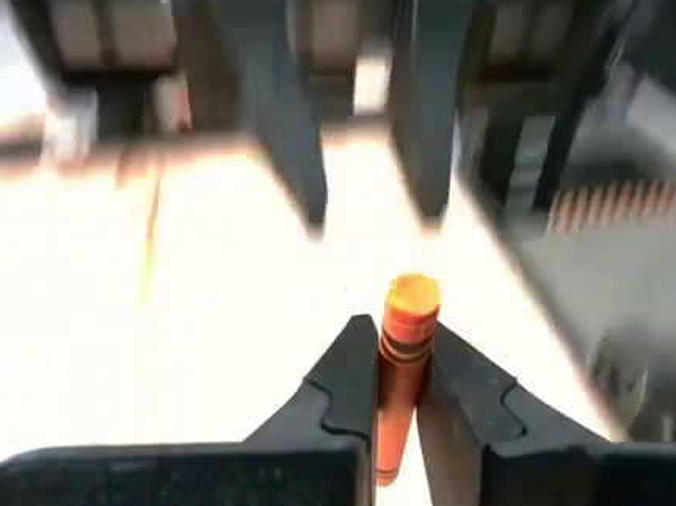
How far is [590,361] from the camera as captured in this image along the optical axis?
1.238 feet

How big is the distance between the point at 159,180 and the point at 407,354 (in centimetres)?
57.2

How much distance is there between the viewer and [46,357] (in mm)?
388

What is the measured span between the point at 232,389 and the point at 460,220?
29.4 cm

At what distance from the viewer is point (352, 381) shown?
75mm

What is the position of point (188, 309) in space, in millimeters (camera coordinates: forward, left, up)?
(429, 124, -47)

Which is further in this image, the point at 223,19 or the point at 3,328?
the point at 3,328

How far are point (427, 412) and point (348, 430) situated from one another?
2.8 cm

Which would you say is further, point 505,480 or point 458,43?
point 458,43

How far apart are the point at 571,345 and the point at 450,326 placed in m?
0.094

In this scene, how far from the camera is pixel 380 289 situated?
446 millimetres

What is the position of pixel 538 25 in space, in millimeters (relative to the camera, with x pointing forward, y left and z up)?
(165, -66, 75)

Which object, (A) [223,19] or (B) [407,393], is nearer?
(B) [407,393]

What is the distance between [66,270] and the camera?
0.472 m

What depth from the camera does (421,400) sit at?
0.292ft

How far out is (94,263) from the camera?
47.8cm

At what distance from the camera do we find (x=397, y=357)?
0.281 feet
